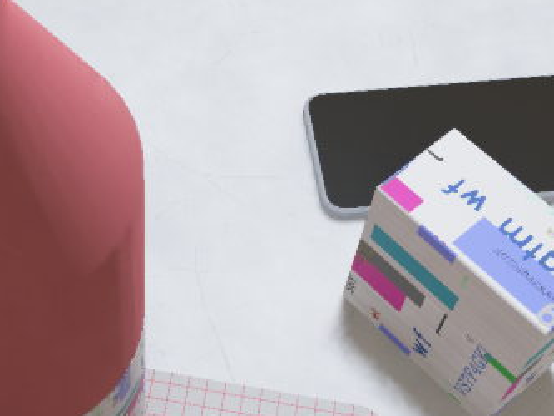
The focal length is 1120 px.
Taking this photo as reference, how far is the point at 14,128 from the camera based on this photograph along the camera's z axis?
0.24m

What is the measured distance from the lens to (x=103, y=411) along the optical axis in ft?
1.10

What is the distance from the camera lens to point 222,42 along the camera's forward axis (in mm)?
612

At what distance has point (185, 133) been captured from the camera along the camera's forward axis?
0.58 m

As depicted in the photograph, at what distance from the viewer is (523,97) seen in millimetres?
597

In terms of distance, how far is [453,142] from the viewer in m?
0.47

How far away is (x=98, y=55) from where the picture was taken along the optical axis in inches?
23.60

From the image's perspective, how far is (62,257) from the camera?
0.838 feet
